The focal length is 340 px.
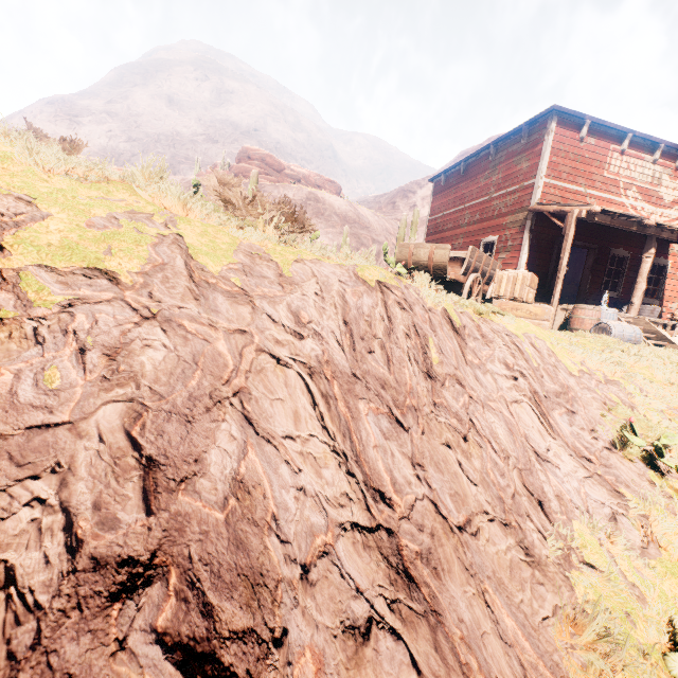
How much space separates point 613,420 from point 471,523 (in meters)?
3.22

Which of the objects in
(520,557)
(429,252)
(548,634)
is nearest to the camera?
(548,634)

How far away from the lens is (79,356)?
1.31m

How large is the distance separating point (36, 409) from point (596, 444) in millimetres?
5034

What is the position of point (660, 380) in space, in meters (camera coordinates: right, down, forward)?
(5.24, 0.68, 5.52)

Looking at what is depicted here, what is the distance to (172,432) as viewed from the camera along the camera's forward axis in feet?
4.19

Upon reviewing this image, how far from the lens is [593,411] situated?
14.5 ft

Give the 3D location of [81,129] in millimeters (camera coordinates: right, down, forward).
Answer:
(-52172, -42316, 68562)

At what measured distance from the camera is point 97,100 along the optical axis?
243ft

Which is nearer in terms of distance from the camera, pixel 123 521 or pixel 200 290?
pixel 123 521

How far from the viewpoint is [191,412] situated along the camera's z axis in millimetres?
1403

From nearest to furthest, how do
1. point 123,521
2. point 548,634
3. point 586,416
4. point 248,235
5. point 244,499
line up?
point 123,521 < point 244,499 < point 548,634 < point 248,235 < point 586,416

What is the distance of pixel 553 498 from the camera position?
306 cm

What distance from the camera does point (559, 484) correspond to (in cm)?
322

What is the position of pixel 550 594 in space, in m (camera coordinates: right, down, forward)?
(1.47, 1.78, 2.36)

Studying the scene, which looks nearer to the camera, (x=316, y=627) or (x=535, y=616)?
(x=316, y=627)

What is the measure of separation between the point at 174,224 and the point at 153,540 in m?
2.51

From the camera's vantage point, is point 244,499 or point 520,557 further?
point 520,557

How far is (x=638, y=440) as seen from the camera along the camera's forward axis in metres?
3.88

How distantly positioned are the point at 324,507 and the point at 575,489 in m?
2.90

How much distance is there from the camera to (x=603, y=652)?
209 cm

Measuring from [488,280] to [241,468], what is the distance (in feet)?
28.0

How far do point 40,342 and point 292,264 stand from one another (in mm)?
2157
